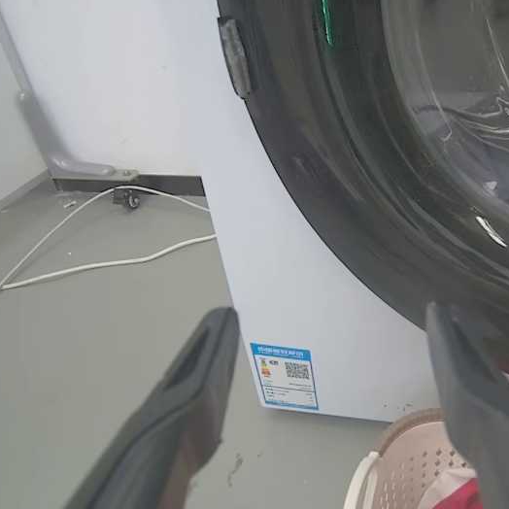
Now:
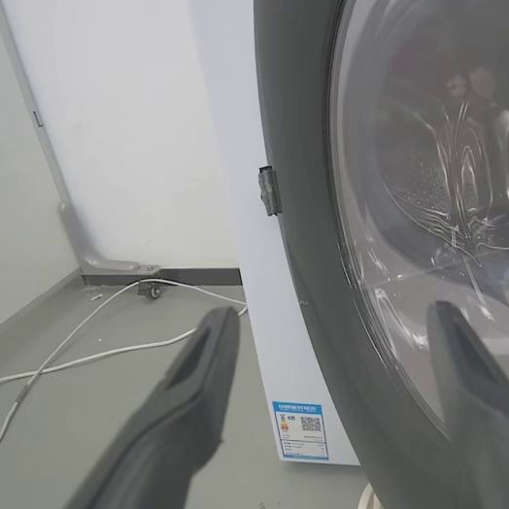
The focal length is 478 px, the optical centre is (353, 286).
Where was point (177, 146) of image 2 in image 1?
[151, 23]
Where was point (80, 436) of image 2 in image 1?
[38, 364]
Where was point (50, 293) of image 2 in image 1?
[13, 198]
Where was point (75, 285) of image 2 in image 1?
[43, 189]
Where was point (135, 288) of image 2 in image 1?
[110, 195]
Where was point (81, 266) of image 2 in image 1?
[49, 168]
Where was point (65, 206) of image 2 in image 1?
[25, 96]
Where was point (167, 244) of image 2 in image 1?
[145, 146]
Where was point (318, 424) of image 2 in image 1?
[305, 372]
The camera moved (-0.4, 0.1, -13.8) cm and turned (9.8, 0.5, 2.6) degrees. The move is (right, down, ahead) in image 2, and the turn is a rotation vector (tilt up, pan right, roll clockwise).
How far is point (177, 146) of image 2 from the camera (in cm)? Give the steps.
In image 1: (151, 23)
Lens distortion: too large to triangulate
Depth ≈ 110.8 cm
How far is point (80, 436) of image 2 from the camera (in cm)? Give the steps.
In image 1: (38, 364)
Lens distortion: small
Corrected for the turn = (38, 364) rotated by (-9.8, -0.5, -2.6) degrees = (23, 467)
Disparity in x = 23 - 80 = -57 px
Pixels from centre = 23 - 353 = -330 px
Depth = (focal length * move right - pixels from centre * move ahead) / disparity = (478 * (-0.4) - (-330) * (-13.8)) / (-57) = (-191.2 - 4554) / (-57) = -4745.2 / (-57) = 83.2 cm
